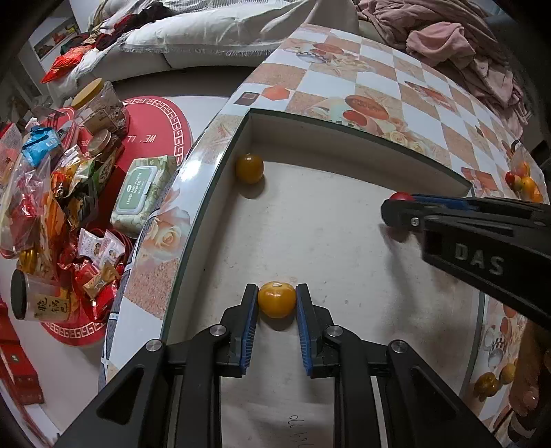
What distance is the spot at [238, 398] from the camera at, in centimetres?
It's 10.7 centimetres away.

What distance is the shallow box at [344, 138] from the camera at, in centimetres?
It's 14.5 centimetres away.

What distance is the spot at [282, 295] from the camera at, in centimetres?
It's 11.2 centimetres away.

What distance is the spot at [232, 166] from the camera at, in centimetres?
It's 14.1 centimetres away.

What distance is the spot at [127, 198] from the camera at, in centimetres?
It's 30.0 centimetres away.

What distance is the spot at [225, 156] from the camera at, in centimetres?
It's 12.5 centimetres away.

